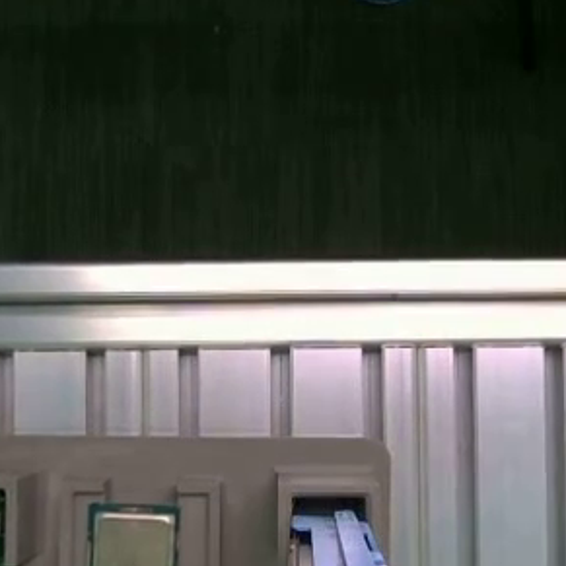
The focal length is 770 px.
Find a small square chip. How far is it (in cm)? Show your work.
Location: (131, 533)
Edges: (91, 549), (176, 551)
Size in pixels = √((176 - 91)² + (551 - 549)²) = 85 px
Actual size ≈ 3.4 cm
Distance = focal length · actual size / size in pixels = 770 · 3.4 / 85 = 30.8 cm
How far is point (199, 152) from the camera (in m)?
1.16
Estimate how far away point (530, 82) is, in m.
1.18
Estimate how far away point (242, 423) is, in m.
0.33
